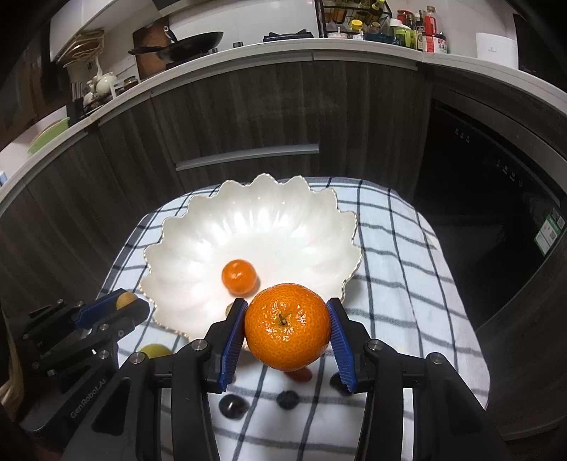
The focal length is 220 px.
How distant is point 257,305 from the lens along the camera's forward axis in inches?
3.90

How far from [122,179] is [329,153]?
3.153 feet

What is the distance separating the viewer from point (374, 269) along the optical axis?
27.7cm

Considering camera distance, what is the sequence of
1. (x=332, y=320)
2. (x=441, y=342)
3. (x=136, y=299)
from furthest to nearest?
(x=441, y=342)
(x=136, y=299)
(x=332, y=320)

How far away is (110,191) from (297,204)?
99.2cm

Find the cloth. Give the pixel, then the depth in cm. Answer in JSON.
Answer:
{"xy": [408, 255], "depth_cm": 28.1}

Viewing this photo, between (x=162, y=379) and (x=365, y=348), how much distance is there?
0.249 feet

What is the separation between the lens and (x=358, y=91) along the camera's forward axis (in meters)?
0.551

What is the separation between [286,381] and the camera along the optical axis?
19.7cm

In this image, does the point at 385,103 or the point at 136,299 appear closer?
the point at 136,299

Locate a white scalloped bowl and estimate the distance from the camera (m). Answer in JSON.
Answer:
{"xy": [198, 248], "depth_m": 0.327}

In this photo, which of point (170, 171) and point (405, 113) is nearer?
point (405, 113)

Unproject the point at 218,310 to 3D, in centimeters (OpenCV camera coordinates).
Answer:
(-8.6, 8.3, 25.7)

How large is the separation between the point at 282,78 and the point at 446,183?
24.22 inches

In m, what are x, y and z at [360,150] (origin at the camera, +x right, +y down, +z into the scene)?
(0.269, -0.345, 0.712)

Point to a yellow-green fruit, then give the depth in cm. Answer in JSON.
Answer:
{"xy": [156, 350], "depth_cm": 18.9}

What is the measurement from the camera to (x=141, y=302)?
13.7 centimetres

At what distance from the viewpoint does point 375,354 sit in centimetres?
6.8

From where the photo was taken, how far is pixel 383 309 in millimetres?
235

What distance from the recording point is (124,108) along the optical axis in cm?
55.8

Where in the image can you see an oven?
(478, 198)
